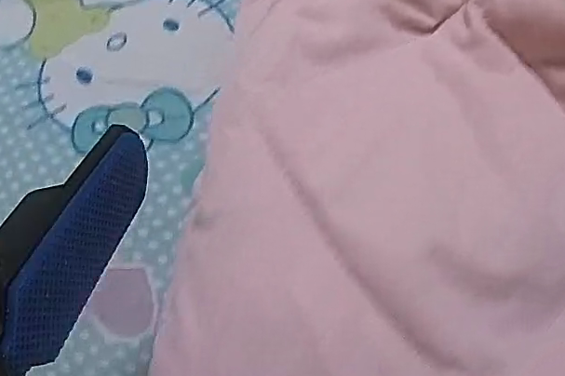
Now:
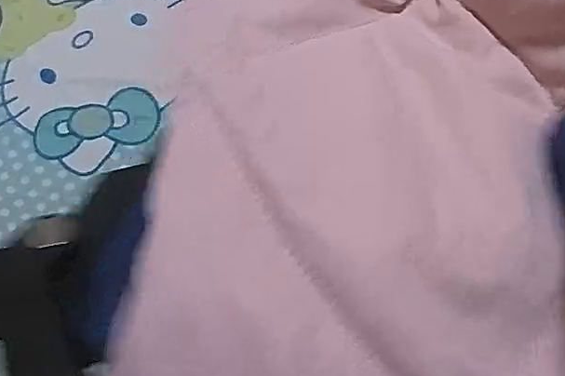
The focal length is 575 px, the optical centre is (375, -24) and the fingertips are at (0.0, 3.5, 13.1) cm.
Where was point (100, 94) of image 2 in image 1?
[135, 94]
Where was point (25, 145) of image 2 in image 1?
[63, 141]
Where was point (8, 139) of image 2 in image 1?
[46, 135]
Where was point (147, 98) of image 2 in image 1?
[180, 99]
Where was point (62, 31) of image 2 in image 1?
[97, 33]
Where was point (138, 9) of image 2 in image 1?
[170, 15]
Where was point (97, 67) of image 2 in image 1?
[132, 69]
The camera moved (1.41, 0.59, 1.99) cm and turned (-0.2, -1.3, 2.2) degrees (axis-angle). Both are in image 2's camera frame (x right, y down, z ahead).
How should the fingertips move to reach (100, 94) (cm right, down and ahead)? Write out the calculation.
Same point in image 1: (135, 94)
Lens distortion: too large to triangulate
Depth by eye: about 19.6 cm
Right of the camera: about -10.4 cm
Down from the camera: about 4.5 cm
From the fingertips = (right, down, depth) - fingertips = (-10.4, 4.5, 19.6) - (0.0, 3.5, 13.1) = (-10.4, 1.0, 6.5) cm
Would the fingertips close on that exact spot? no
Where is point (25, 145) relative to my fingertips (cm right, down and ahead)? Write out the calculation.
Same point in image 1: (63, 141)
Lens distortion: too large to triangulate
Depth by eye: about 17.6 cm
Right of the camera: about -12.9 cm
Down from the camera: about 6.2 cm
From the fingertips = (right, down, depth) - fingertips = (-12.9, 6.2, 17.6) - (0.0, 3.5, 13.1) = (-12.9, 2.7, 4.5) cm
Would the fingertips close on that exact spot? no
